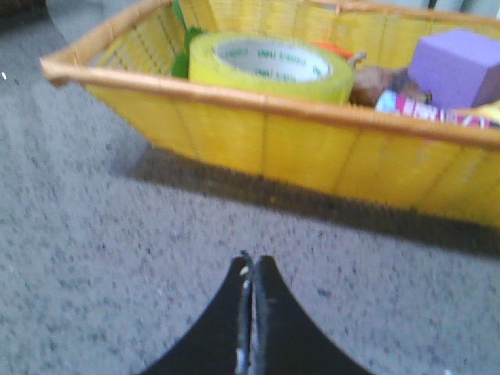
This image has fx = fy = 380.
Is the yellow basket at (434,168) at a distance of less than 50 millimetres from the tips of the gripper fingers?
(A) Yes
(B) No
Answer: (B)
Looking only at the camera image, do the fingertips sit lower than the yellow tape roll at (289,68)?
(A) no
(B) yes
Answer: (B)
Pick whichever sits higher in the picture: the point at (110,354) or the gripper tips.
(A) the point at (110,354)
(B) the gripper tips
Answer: (B)
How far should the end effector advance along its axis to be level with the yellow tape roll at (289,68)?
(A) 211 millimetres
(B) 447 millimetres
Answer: (A)
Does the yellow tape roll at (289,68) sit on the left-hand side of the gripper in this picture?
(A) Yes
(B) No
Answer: (B)
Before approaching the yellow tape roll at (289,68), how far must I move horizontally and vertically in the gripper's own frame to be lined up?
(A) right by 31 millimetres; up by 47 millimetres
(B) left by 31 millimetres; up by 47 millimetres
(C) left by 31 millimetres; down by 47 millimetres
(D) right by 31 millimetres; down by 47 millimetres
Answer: (A)
